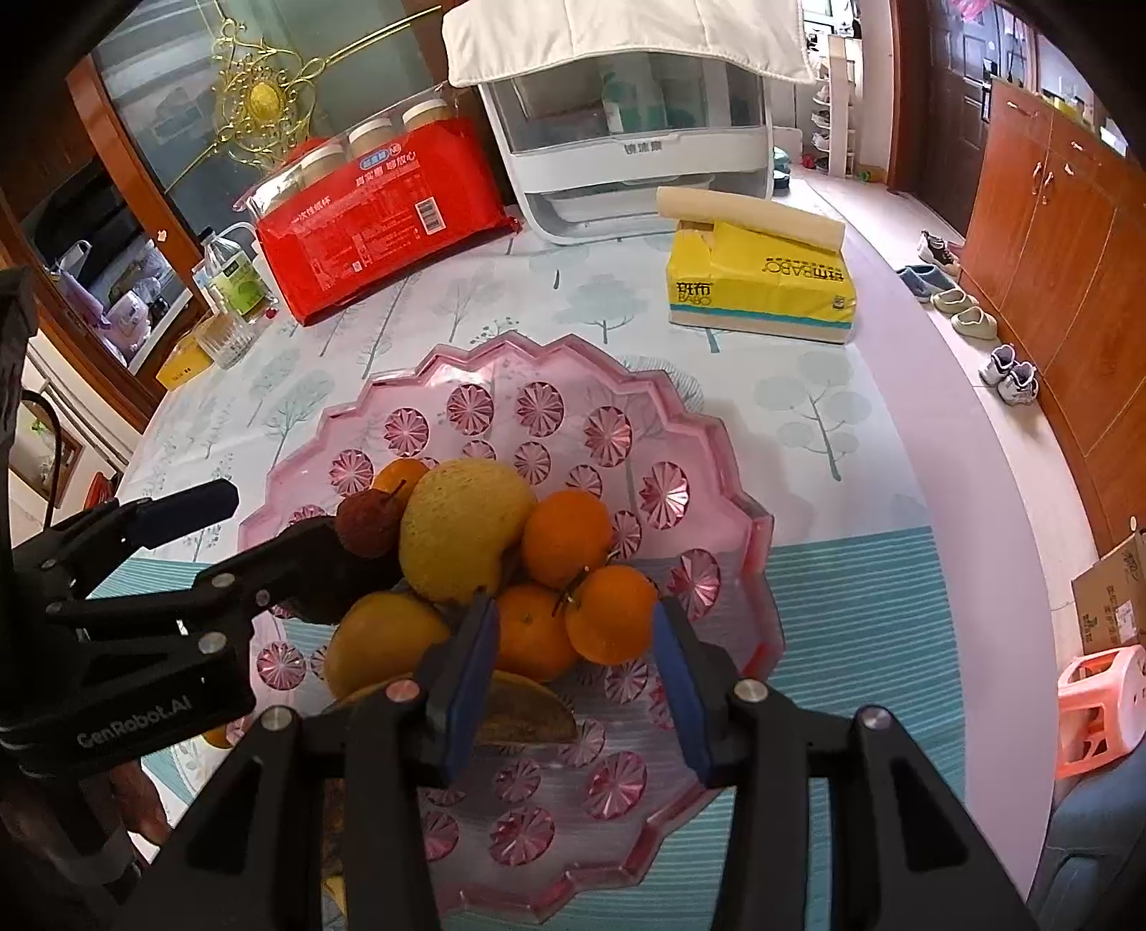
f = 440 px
1. Set the gripper width for the orange at 566,538: how wide is it, in centimeters? Round it.
4
2. Estimate the distance between the camera and the orange at 566,538. Measure in centimeters. Round it.
18
